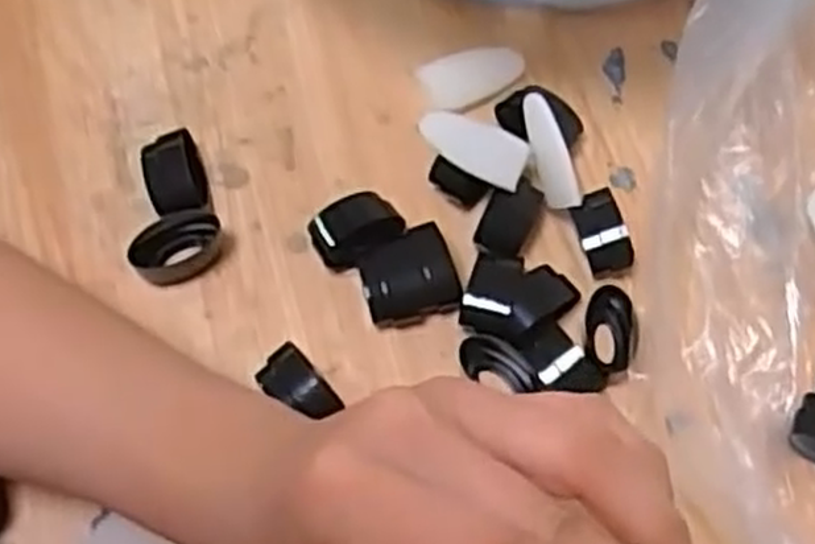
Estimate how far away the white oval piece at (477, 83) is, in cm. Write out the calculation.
Opposite edges: (423, 93), (525, 61)
Actual size ≈ 4.4 cm
Apparent size = sqrt((525 - 423)^2 + (93 - 61)^2) = 107 px
Focal length ≈ 1010 px
Distance from the camera = focal length * actual size / apparent size = 1010 * 4.4 / 107 = 41.5 cm
